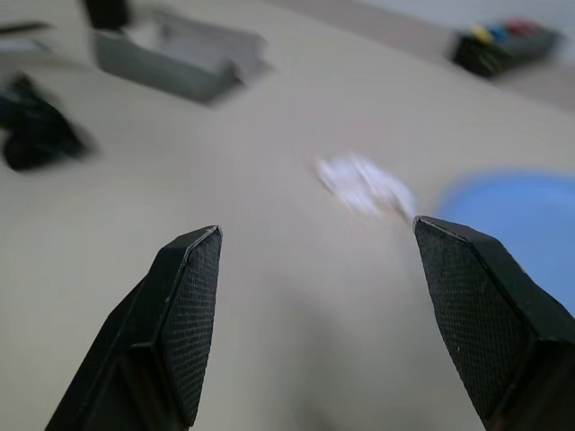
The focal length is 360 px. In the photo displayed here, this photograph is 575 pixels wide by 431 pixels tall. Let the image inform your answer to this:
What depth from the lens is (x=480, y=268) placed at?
2.71 inches

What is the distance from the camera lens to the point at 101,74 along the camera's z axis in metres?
0.393

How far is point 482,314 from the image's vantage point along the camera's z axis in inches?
2.66

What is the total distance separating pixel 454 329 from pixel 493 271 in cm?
2.0

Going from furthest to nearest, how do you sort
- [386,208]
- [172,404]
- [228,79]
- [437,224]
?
[228,79] → [386,208] → [437,224] → [172,404]

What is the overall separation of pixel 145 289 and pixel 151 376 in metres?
0.015

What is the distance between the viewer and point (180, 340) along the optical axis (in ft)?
0.214

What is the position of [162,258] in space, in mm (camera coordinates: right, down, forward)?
(-25, 9, 73)

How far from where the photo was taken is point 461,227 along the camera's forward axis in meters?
0.083

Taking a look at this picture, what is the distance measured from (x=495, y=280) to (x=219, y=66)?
334 mm

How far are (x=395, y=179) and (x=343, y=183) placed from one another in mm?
44

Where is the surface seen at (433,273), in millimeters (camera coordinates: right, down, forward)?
(38, 15, 91)

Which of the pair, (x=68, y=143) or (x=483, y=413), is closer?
(x=483, y=413)

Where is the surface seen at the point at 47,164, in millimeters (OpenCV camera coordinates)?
(-182, -38, 269)

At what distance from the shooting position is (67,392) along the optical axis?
0.054m

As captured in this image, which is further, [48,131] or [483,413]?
[48,131]

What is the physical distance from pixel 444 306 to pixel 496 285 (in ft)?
0.071

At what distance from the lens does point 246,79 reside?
1.331ft

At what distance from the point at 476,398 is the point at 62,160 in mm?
304

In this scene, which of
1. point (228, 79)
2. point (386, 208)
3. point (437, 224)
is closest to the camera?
point (437, 224)

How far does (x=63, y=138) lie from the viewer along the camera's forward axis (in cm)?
25.7

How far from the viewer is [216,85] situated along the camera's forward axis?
343 mm
